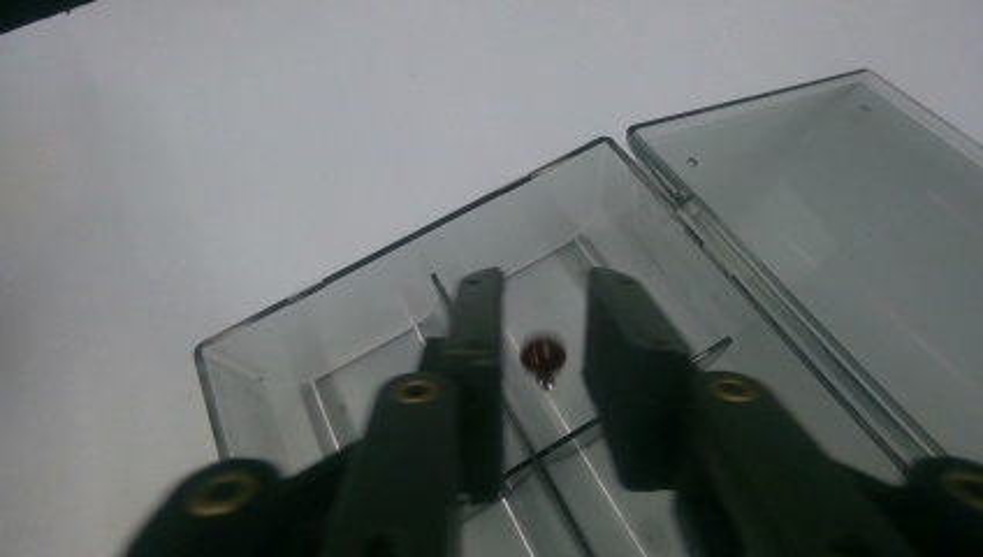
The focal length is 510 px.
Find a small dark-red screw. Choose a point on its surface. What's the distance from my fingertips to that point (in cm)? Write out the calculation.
Where the fingertips would meet: pixel (530, 307), depth ≈ 11.2 cm
Small dark-red screw: pixel (541, 356), depth ≈ 15.4 cm
Ahead = object depth - fingertip depth = 15.4 - 11.2 = 4.2 cm
Right of the fingertips ≈ 0.7 cm
Down from the fingertips ≈ 1.7 cm
Distance = √(ahead² + right² + down²) = √(4.2² + 0.7² + 1.7²) = 4.6 cm
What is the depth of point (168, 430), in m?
0.16
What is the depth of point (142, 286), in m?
0.19
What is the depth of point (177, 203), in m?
0.21
